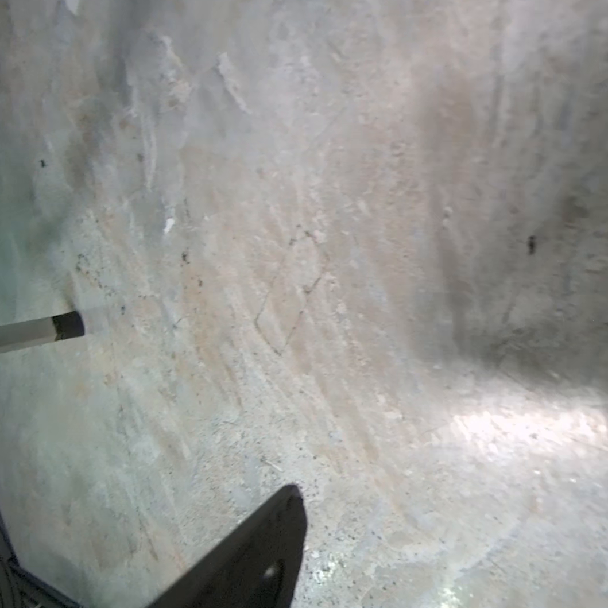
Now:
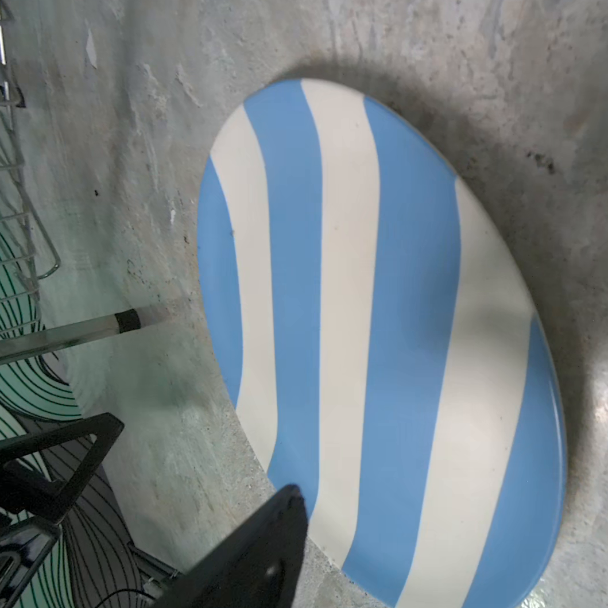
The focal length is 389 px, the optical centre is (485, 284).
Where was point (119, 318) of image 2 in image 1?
[58, 323]
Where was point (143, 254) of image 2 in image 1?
[109, 254]
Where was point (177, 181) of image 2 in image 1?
[186, 187]
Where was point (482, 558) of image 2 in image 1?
out of view
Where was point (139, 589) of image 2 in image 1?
out of view
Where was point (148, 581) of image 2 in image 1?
out of view
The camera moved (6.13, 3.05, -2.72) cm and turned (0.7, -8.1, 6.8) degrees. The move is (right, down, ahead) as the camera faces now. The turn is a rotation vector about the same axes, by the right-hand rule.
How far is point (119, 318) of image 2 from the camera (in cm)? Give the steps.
Match in image 1: (58, 323)
Lens distortion: small
With the camera's turn undone = (58, 323) rotated by (-0.7, 8.1, -6.8) degrees = (169, 364)
Shift in x = 169 - 119 = 50 px
Pixels from centre = 169 - 485 = -316 px
Depth = (focal length × move right - pixels from centre × move ahead) / shift = (389 × 6.13 - (-316) × (-2.72)) / 50 = (2384.57 - 859.52) / 50 = 1525.05 / 50 = 30.5 cm
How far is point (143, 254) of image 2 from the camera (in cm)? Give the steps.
Match in image 1: (109, 254)
Lens distortion: small
With the camera's turn undone = (109, 254) rotated by (-0.7, 8.1, -6.8) degrees = (203, 299)
Shift in x = 203 - 143 = 60 px
Pixels from centre = 203 - 485 = -282 px
Depth = (focal length × move right - pixels from centre × move ahead) / shift = (389 × 6.13 - (-282) × (-2.72)) / 60 = (2384.57 - 767.04) / 60 = 1617.53 / 60 = 27.0 cm
